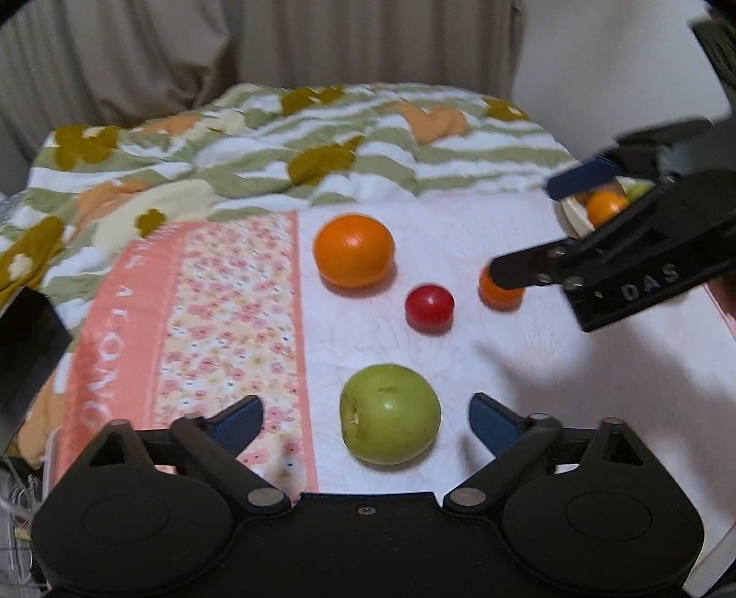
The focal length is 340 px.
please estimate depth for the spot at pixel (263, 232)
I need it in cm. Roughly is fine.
Approximately 29 cm
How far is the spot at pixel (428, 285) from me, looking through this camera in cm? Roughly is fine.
Approximately 22 cm
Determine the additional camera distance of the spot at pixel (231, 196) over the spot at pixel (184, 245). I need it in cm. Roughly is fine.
Approximately 33 cm
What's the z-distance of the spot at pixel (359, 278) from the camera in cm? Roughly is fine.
Approximately 23 cm
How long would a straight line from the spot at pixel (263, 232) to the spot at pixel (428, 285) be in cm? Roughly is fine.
Approximately 16 cm
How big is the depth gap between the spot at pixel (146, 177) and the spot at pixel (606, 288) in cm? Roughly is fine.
Approximately 56 cm
